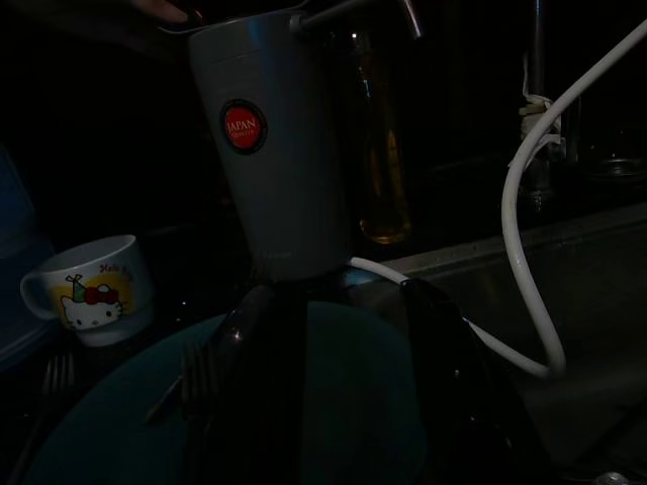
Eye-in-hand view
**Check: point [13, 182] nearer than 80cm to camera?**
yes

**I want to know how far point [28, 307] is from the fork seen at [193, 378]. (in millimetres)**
216mm

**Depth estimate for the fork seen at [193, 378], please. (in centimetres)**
26.9cm

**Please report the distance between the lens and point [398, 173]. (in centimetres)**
44.3cm

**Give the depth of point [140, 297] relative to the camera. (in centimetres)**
37.5cm

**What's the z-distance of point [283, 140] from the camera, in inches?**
14.4in

